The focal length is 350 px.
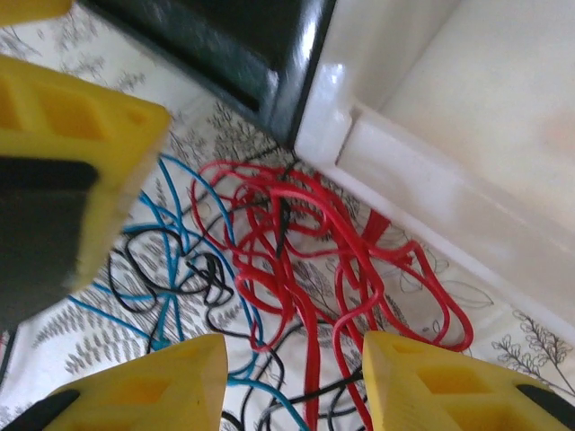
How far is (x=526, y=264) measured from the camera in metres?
0.093

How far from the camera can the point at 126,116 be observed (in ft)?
0.217

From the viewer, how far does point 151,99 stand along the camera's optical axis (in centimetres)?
16.8

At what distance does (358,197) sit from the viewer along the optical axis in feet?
0.370

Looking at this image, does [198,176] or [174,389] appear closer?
[174,389]

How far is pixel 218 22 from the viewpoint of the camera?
4.42 inches

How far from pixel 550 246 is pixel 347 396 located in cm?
9.0

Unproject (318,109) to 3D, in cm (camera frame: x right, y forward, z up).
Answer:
(0.8, 10.2, 3.1)

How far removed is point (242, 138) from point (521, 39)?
11.6 cm

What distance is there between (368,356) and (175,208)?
10.9cm

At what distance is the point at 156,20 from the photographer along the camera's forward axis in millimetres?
126

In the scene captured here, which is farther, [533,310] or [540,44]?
[540,44]

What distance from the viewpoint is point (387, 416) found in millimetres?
71

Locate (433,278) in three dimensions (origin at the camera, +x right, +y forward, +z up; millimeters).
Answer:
(54, 131, -24)

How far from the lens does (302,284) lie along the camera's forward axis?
0.472ft

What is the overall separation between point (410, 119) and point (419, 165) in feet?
0.159

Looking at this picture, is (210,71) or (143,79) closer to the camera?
(210,71)
